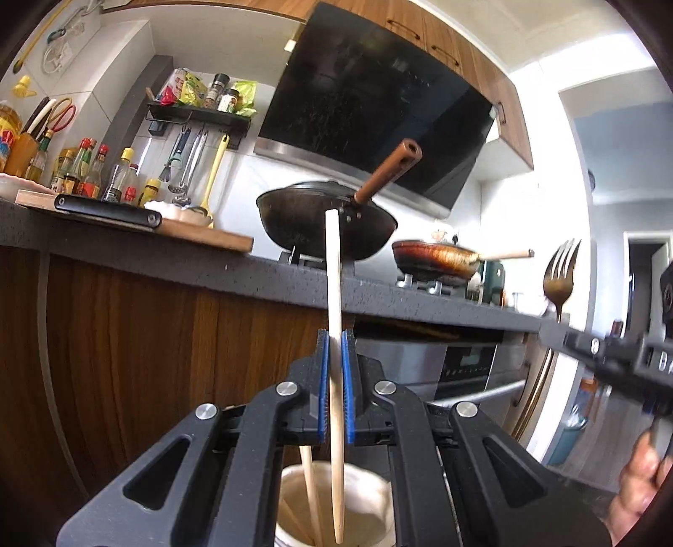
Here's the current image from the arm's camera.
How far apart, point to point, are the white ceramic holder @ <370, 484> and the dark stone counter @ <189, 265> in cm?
26.6cm
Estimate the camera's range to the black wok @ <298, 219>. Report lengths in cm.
52.5cm
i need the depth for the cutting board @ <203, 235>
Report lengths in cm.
23.1cm
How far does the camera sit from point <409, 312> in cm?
36.5cm
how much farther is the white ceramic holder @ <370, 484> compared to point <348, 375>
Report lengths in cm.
4.1cm
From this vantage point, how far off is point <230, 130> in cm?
75.3cm
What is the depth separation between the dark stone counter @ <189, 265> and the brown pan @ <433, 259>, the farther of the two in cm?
47.2cm
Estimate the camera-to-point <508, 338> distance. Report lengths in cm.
62.9cm
